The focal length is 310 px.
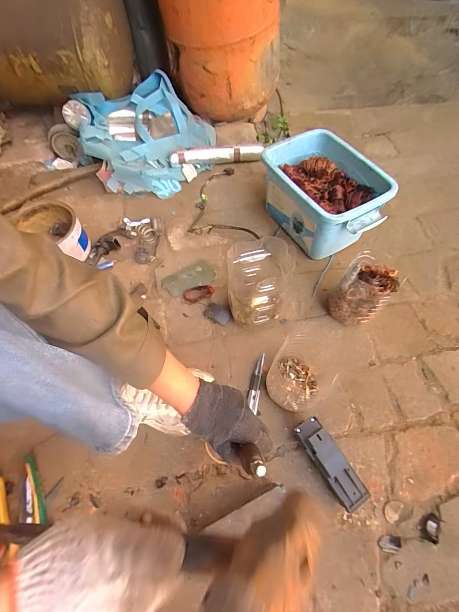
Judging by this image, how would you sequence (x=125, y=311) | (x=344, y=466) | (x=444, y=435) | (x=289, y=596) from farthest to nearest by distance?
(x=444, y=435) > (x=344, y=466) > (x=125, y=311) > (x=289, y=596)

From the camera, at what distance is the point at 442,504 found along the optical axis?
49.1 centimetres

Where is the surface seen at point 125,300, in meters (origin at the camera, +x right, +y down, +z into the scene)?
(-0.115, -0.006, 0.340)

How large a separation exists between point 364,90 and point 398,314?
33.80 inches

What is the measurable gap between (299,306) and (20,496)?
2.043 feet

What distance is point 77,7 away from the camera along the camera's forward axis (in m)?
0.668

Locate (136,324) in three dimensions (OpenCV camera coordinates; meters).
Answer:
(-0.110, 0.022, 0.362)

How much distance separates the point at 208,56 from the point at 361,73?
24.72 inches

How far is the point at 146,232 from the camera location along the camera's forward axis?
2.502 feet

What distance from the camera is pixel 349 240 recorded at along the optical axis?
0.686 metres

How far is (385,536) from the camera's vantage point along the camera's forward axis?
478 mm

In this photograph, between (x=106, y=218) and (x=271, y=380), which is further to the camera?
(x=106, y=218)

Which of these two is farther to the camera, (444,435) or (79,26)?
(79,26)

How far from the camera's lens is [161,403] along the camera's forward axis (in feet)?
1.601

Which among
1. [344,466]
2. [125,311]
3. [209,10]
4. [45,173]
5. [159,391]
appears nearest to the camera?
[125,311]

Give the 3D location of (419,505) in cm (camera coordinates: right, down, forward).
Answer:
(30.5, 32.0, 49.3)

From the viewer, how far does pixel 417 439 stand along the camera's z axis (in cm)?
53.9

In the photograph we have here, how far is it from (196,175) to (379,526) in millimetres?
873

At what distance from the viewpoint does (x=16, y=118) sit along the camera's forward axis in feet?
3.177

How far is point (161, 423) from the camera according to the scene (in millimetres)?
500

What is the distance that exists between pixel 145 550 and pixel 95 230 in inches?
30.02

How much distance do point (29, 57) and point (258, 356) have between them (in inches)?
34.35

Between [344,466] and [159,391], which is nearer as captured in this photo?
[159,391]
